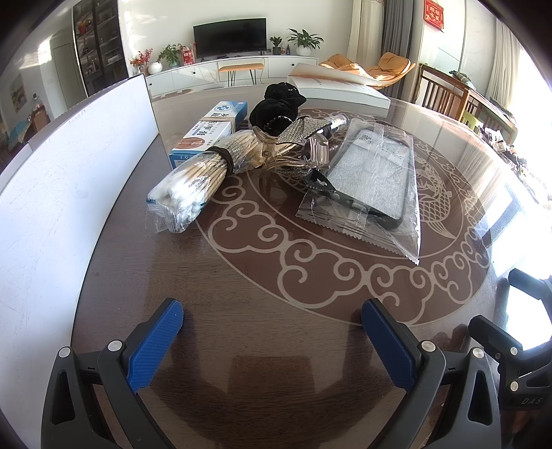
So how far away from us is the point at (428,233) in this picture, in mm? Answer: I'd say 137 millimeters.
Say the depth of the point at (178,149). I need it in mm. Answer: I'd say 160 millimeters.
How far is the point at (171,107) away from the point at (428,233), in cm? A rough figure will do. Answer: My estimate is 44 centimeters.
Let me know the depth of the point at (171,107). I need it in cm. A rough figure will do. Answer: That's 32 centimeters.
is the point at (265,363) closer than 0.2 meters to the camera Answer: yes
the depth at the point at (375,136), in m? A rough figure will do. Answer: That's 0.21 meters.
